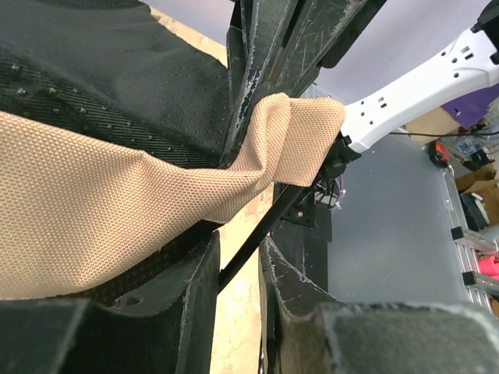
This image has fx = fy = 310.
[request] Where does the tan fabric near 89,206 sit laterally compared with the fingertips? In m, please.
[reply] left 0.041 metres
[request] To grab the thin dark pole, do I steer left or right?
[reply] right
